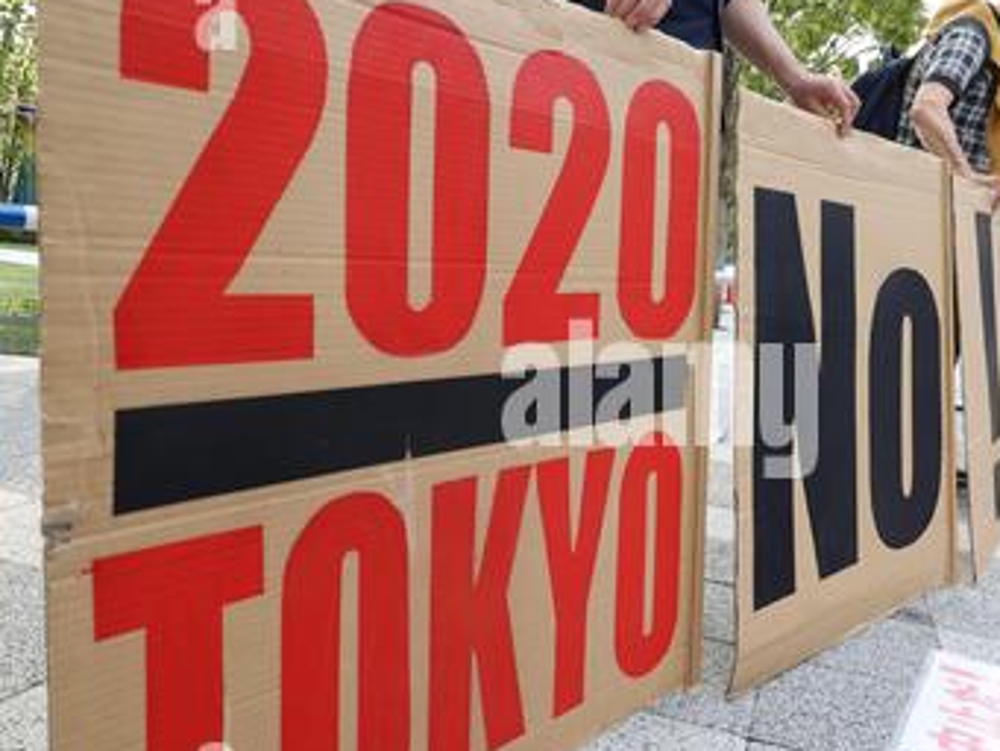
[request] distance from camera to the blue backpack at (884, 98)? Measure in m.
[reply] 3.88 m
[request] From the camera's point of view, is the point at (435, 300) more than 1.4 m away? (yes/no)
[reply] yes
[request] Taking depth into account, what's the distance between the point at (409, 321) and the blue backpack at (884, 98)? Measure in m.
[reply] 2.38 m
